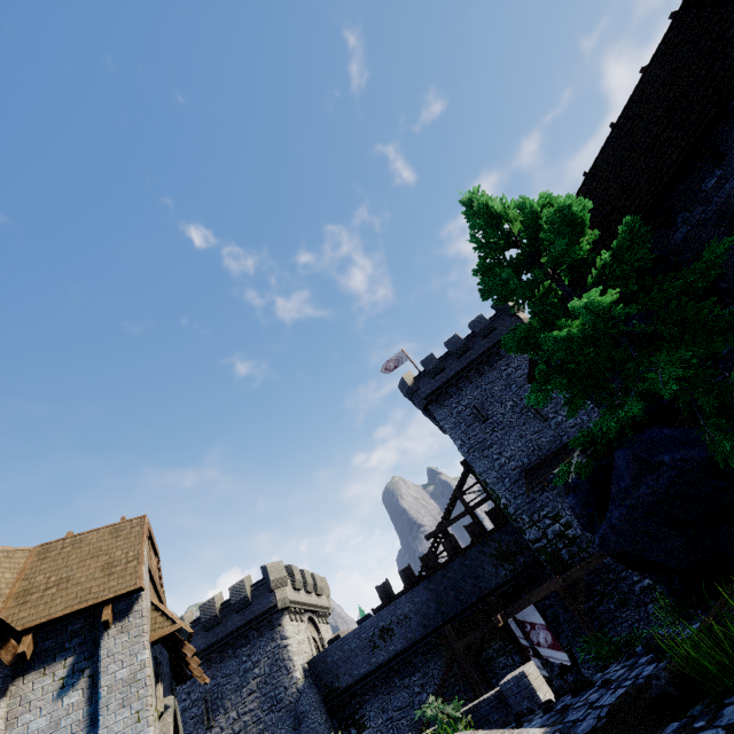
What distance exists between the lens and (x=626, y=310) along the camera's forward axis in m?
6.19

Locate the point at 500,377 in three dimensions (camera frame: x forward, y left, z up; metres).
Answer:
(27.88, -10.15, -0.83)

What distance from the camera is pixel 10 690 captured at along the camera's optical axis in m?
8.10

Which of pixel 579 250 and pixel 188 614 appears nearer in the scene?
pixel 579 250

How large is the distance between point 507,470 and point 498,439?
2206mm

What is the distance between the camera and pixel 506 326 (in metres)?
29.0

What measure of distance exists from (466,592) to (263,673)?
1494cm

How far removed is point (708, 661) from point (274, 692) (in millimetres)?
29636

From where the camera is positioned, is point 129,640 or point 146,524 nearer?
point 129,640

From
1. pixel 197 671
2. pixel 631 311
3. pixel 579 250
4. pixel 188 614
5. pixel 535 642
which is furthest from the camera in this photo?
pixel 188 614

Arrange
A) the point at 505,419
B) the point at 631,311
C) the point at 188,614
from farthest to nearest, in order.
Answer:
the point at 188,614 > the point at 505,419 > the point at 631,311

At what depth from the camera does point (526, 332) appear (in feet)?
25.4

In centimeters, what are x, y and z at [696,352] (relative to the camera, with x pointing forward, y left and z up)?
(707, -635, 28)

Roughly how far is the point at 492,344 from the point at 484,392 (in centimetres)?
391

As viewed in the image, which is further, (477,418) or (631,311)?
(477,418)

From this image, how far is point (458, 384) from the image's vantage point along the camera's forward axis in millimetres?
29078

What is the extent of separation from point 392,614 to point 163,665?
1809 centimetres

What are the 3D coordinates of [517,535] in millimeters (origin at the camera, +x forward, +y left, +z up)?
(24781, -10184, -11345)

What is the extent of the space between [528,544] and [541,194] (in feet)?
76.4

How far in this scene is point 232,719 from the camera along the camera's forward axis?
78.9 ft

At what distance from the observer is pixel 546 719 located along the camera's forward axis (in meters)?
5.33

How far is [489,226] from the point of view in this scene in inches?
369

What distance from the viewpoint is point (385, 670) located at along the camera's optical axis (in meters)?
24.1
